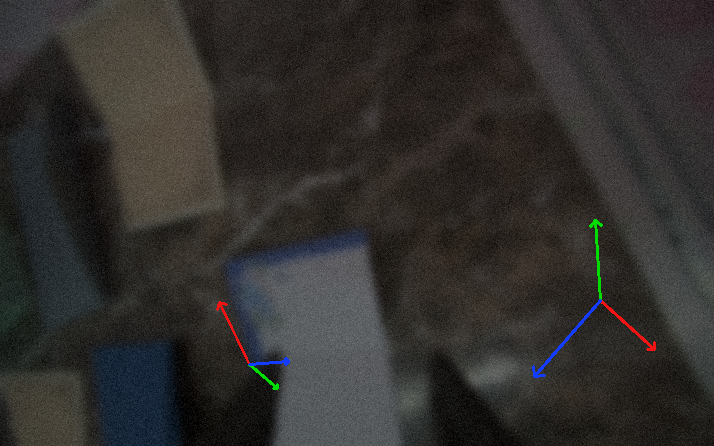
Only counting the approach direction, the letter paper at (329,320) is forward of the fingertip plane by 80 mm.
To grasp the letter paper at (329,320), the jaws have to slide left.
